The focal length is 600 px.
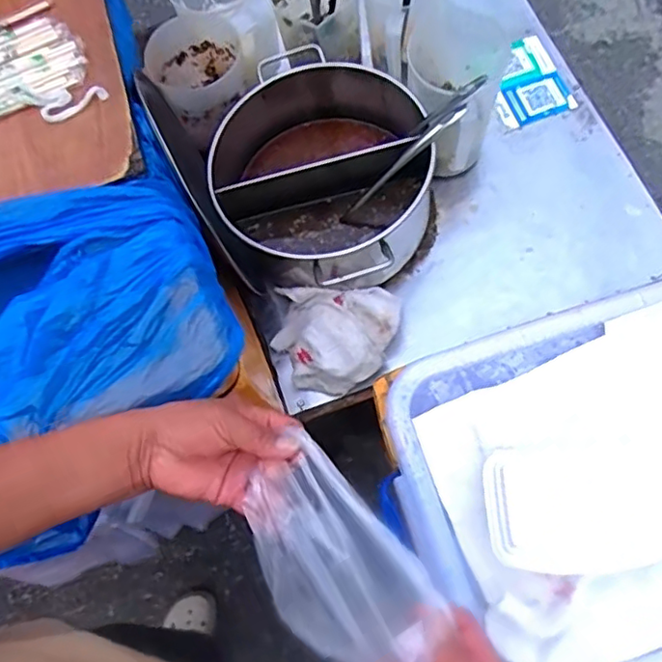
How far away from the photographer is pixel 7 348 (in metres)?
0.569

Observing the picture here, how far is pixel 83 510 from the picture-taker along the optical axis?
0.454 m

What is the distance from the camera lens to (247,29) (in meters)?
0.860

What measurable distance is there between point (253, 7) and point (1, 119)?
40.0 cm

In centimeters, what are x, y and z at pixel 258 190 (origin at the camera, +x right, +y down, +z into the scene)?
(-10.3, -19.9, 84.8)

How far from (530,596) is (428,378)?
0.244 metres

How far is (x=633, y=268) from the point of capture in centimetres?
86.5

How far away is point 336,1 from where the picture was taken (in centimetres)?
91.8

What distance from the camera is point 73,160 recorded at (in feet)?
2.111

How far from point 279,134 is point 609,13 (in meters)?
1.505

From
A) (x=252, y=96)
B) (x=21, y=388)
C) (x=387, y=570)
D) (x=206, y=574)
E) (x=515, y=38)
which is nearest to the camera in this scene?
(x=387, y=570)

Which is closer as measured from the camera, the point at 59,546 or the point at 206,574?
the point at 59,546

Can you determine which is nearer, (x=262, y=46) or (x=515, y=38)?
(x=262, y=46)

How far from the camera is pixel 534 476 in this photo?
0.627 m

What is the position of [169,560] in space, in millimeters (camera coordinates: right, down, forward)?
(-384, 545, 1427)

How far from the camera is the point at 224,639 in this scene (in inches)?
52.89

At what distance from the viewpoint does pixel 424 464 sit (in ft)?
2.141

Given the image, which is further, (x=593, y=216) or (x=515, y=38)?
(x=515, y=38)

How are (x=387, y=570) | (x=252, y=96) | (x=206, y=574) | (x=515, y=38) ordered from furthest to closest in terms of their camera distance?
(x=206, y=574), (x=515, y=38), (x=252, y=96), (x=387, y=570)

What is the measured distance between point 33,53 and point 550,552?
76.2 cm

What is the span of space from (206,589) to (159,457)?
106.7cm

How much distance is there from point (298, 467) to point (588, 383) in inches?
14.91

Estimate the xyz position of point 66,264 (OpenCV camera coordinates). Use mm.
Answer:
(-261, -65, 592)
